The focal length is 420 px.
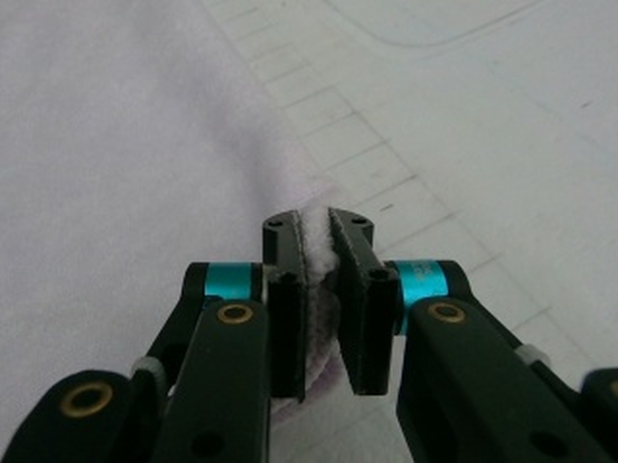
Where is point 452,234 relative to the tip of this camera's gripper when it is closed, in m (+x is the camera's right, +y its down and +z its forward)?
(0.046, -0.005, 0.022)

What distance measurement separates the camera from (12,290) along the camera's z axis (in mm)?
134

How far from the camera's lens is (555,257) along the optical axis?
0.424 feet

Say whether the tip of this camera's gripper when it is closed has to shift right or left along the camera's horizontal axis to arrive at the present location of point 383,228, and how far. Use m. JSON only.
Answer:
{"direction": "right", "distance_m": 0.025}

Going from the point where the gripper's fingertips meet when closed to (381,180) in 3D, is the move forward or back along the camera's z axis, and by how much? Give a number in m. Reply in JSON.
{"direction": "forward", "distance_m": 0.035}

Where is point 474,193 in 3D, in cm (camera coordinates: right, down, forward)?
(5.3, -1.2, 14.3)

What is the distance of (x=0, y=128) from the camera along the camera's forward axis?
181mm

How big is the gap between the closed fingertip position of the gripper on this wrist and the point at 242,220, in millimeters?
30

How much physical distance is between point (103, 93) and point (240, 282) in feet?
0.500

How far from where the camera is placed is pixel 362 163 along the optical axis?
15.2 cm

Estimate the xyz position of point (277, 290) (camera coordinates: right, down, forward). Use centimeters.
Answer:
(-0.6, 1.1, 7.7)

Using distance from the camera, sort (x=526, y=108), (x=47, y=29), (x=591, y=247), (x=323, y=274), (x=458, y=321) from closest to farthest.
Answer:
(x=458, y=321), (x=323, y=274), (x=591, y=247), (x=526, y=108), (x=47, y=29)

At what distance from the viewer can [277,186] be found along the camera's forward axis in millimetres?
135

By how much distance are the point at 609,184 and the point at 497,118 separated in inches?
1.62

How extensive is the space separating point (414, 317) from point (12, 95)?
22.1 centimetres

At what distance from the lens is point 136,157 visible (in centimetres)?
16.4

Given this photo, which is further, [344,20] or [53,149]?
[344,20]

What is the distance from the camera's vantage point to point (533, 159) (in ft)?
0.488

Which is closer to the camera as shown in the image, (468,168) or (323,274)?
(323,274)

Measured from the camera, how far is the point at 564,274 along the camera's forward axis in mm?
126

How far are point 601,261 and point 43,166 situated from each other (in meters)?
0.201

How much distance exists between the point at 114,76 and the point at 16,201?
7.7cm

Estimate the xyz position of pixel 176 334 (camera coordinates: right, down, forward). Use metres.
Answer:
(-0.024, 0.018, 0.073)

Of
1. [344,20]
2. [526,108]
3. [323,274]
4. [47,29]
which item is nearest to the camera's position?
[323,274]

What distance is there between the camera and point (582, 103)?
6.32 inches

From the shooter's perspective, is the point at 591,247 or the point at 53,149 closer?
the point at 591,247

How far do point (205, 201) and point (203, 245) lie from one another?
0.019 m
